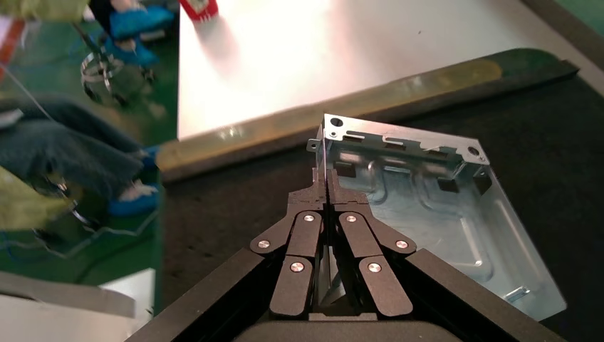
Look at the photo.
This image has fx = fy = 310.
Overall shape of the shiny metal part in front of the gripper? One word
Rectangular
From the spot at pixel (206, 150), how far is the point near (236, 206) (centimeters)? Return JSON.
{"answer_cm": 8.1}
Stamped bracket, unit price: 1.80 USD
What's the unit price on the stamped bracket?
The stamped bracket is 1.80 USD per unit.
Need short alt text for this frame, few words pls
Gripper at a sheet metal tray on a workbench
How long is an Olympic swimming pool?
50 metres
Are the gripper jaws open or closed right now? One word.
Closed
